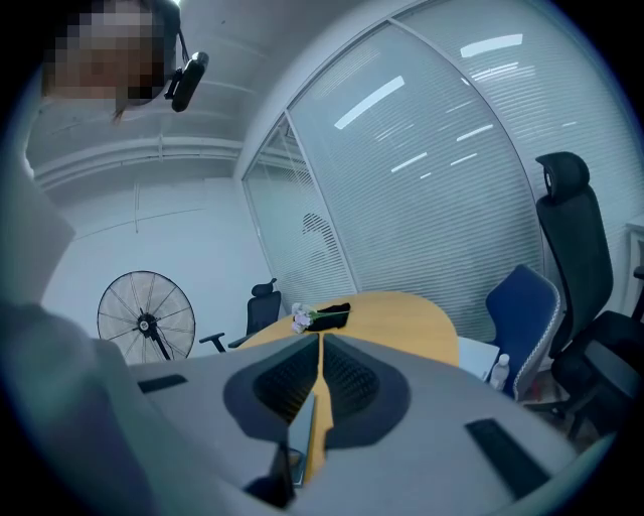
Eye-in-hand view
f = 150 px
For the spot at (212, 345) versus the spot at (443, 194), closer to the camera is the spot at (443, 194).
Between the spot at (197, 230) and the spot at (459, 199), the object deeper in the scene is the spot at (197, 230).
Of the two, the spot at (413, 323) and the spot at (354, 296), the farther is the spot at (354, 296).
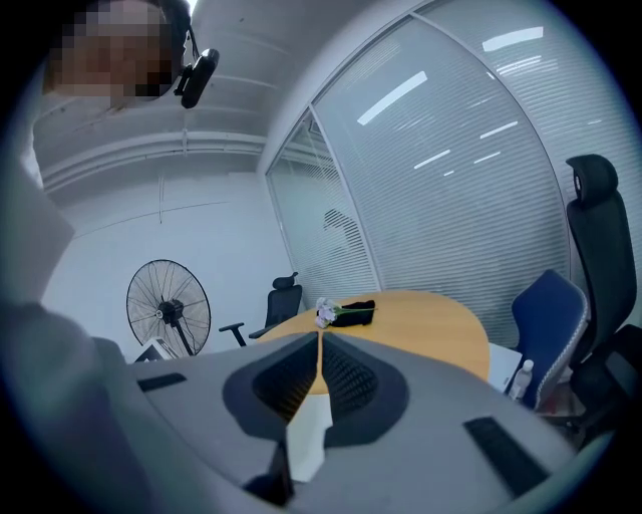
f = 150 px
For the spot at (320, 140) versus the spot at (414, 295), closer to the camera is the spot at (414, 295).
Between the spot at (395, 227) and the spot at (355, 252), the object deeper in the scene is the spot at (355, 252).
Of the two, the spot at (438, 137) and the spot at (249, 291), the farther is the spot at (249, 291).
